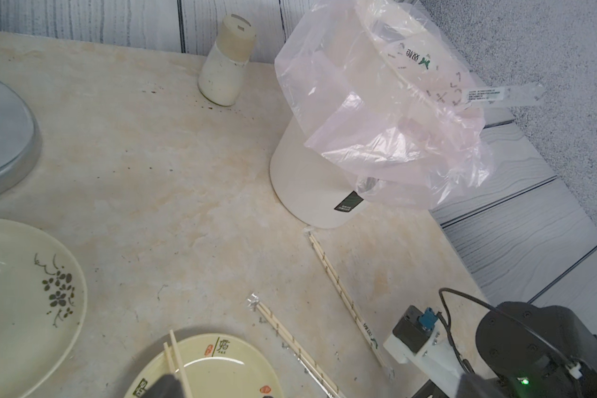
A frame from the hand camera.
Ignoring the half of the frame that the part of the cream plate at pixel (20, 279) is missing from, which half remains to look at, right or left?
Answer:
left
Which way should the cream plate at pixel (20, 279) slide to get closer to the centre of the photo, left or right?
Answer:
right
